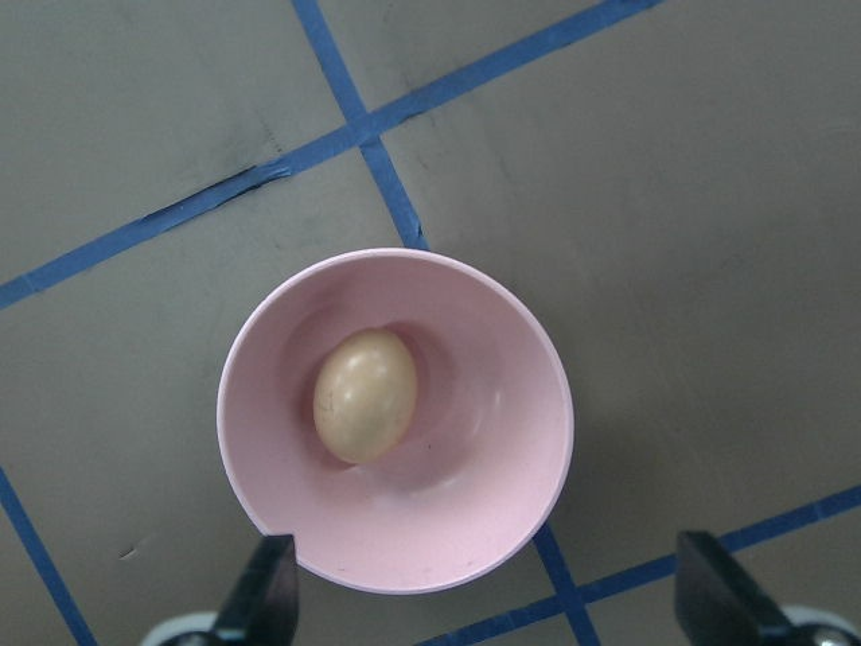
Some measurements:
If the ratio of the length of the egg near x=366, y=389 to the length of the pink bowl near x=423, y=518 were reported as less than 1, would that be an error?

no

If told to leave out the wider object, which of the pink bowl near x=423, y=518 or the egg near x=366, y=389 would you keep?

the egg

